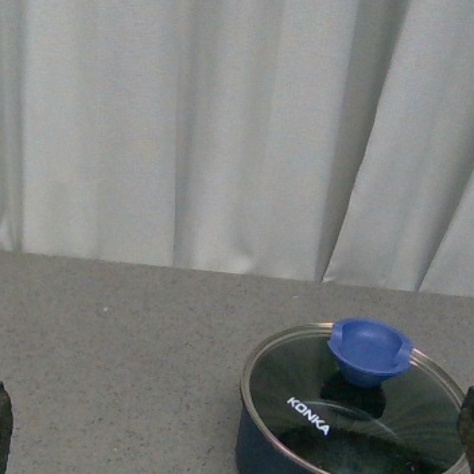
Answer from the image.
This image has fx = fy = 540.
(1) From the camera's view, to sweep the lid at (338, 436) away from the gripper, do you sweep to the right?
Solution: yes
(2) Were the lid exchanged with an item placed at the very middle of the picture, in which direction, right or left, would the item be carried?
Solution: right
